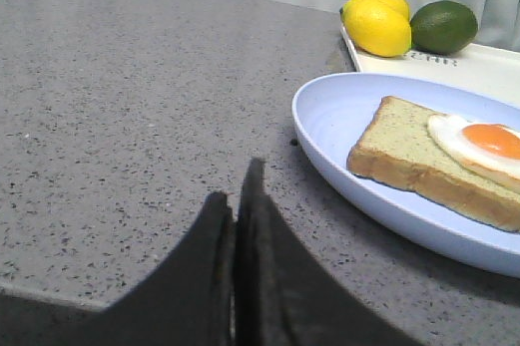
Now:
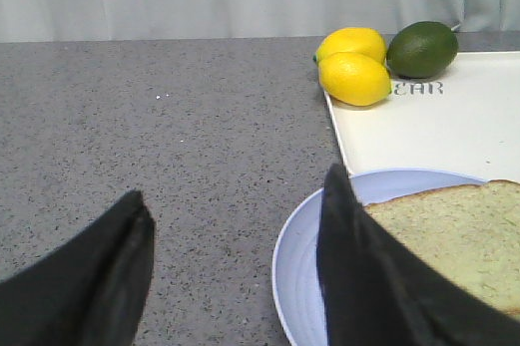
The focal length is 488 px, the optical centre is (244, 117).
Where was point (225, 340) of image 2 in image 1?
[235, 155]
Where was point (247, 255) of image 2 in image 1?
[261, 113]
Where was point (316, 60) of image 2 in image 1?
[343, 11]
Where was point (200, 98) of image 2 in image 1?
[224, 22]
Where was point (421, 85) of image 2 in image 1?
[437, 58]
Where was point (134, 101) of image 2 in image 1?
[159, 10]
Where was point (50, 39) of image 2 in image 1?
out of view
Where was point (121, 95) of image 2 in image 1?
[147, 4]
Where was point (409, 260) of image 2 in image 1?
on the gripper
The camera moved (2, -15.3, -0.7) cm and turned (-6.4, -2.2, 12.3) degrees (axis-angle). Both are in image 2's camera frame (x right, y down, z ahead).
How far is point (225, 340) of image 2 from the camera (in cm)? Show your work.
Match in image 1: (235, 155)
Lens distortion: small
With the camera's turn undone = (235, 155) rotated by (6.4, 2.2, -12.3) degrees = (256, 100)
Parallax in y = 100 - 340 = -240 px
Pixels from centre = 100 - 117 = -17 px
Depth = (focal length * move down - pixels from centre * move ahead) / parallax = (488 * (-15.3) - (-17) * (-0.7)) / (-240) = (-7466.4 - 11.9) / (-240) = -7478.3 / (-240) = 31.2 cm
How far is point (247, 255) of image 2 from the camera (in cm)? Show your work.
Match in image 1: (261, 113)
Lens distortion: small
With the camera's turn undone = (261, 113) rotated by (6.4, 2.2, -12.3) degrees = (273, 53)
Parallax in y = 53 - 255 = -202 px
Pixels from centre = 53 - 117 = -64 px
Depth = (focal length * move down - pixels from centre * move ahead) / parallax = (488 * (-15.3) - (-64) * (-0.7)) / (-202) = (-7466.4 - 44.8) / (-202) = -7511.2 / (-202) = 37.2 cm
